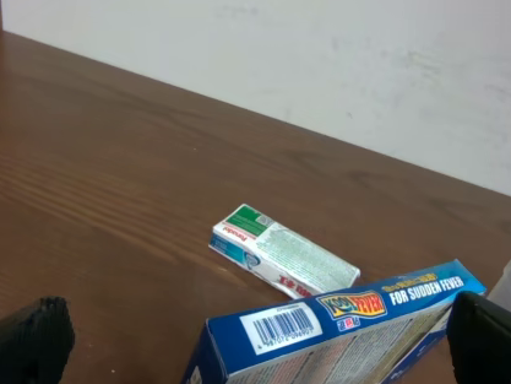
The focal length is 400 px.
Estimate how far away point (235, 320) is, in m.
0.16
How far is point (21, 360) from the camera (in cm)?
7.7
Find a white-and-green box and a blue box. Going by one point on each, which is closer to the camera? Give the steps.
White-and-green box: pixel (283, 253), depth ≈ 32.7 cm
Blue box: pixel (347, 333), depth ≈ 18.0 cm
Compare the depths: 18.0 < 32.7
Closer to the camera: blue box
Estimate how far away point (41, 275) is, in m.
0.28
